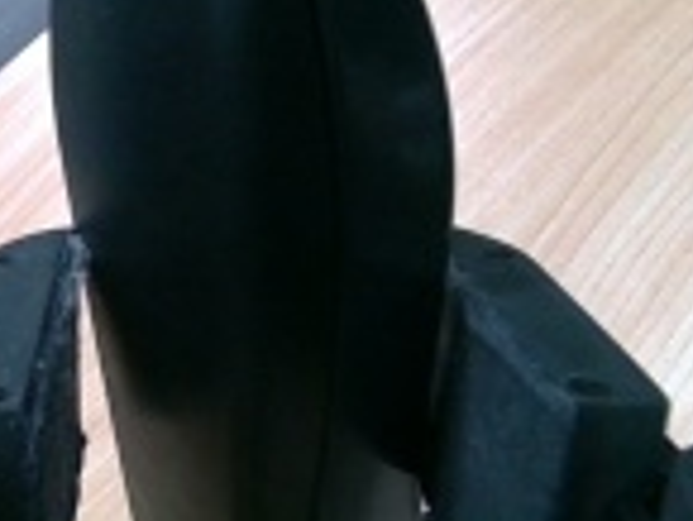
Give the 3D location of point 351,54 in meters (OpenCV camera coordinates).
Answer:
(0.000, -0.016, 0.080)

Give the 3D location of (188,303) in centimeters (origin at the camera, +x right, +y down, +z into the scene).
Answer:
(-1.4, 0.4, 8.9)

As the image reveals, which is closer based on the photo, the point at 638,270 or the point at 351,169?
the point at 351,169

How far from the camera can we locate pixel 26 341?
0.262ft

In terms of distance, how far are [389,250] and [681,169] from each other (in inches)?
11.86

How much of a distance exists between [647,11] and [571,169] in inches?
3.23

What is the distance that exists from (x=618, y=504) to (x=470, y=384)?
0.049 feet

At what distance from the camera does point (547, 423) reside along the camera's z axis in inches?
3.07

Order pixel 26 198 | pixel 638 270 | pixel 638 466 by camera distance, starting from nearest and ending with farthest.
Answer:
pixel 638 466 → pixel 638 270 → pixel 26 198

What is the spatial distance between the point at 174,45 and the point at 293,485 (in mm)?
38

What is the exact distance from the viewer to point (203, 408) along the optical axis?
91 mm

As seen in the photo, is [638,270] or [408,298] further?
[638,270]

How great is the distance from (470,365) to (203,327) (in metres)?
0.022

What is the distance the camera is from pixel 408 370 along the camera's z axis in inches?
3.59

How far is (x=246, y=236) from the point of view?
0.082 meters

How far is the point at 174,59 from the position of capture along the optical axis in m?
0.085

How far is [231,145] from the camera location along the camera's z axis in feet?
0.265

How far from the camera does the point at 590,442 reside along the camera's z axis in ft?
0.252

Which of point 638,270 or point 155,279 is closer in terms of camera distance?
point 155,279

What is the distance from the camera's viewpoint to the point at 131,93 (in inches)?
3.63

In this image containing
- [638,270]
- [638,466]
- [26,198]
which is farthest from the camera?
[26,198]

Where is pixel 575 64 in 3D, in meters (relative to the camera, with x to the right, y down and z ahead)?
(0.083, -0.074, 0.416)
